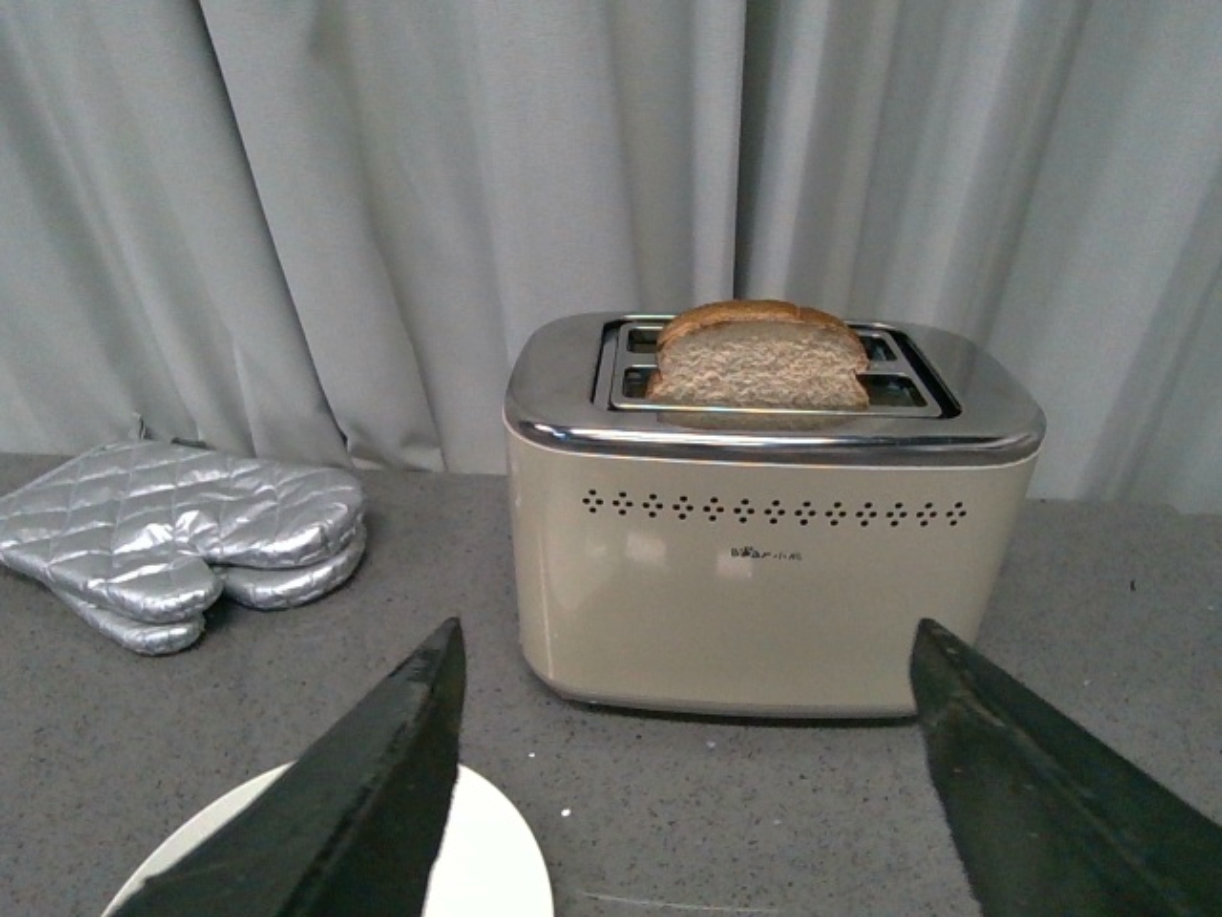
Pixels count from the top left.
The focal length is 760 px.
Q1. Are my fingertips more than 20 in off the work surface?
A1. No.

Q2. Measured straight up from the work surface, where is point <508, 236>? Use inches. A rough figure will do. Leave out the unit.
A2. 8

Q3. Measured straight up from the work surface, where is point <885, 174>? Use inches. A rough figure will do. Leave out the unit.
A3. 9

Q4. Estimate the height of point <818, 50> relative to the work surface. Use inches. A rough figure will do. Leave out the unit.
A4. 12

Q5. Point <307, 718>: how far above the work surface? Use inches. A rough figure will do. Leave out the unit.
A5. 0

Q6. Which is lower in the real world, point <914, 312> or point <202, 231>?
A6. point <914, 312>

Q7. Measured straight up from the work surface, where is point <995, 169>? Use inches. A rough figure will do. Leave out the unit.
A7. 10

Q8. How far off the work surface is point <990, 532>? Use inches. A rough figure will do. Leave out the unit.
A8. 5

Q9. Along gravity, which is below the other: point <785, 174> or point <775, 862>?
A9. point <775, 862>

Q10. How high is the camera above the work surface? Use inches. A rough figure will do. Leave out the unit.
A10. 13

